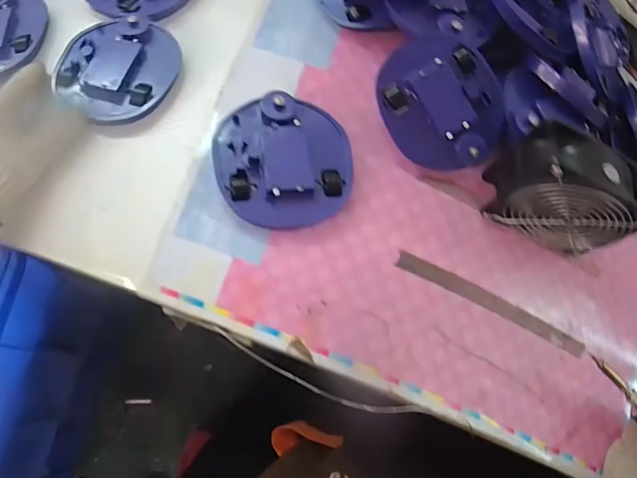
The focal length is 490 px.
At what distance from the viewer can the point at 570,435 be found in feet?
1.246

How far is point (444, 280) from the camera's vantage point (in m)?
0.387

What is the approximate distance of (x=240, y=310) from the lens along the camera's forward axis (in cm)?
35.3

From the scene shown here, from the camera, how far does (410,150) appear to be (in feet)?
1.289

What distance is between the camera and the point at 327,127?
0.383 m

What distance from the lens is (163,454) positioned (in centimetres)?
93.5

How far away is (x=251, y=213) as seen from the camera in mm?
365

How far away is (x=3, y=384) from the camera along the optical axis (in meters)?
0.402

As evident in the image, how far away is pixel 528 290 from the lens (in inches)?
15.73
